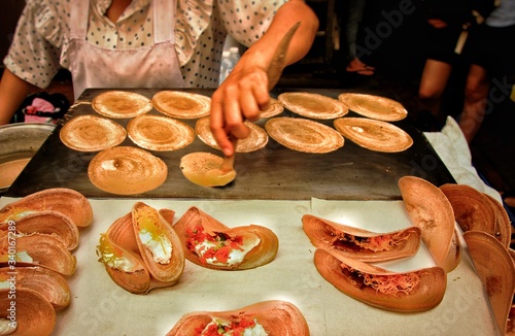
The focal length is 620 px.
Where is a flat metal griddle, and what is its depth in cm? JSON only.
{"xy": [249, 169], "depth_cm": 76.5}
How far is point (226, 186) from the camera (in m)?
0.736
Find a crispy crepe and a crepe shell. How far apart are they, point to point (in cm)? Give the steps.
Crispy crepe: at (304, 135), depth ≈ 82.8 cm
Crepe shell: at (383, 283), depth ≈ 61.5 cm
Offset across the image ≈ 17.0 cm
Depth offset = 82.8 - 61.5 = 21.3 cm
Straight-line distance = √(offset across the image² + depth offset²) = √(17.0² + 21.3²) = 27.3 cm
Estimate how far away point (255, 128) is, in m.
0.833
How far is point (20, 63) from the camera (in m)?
0.887
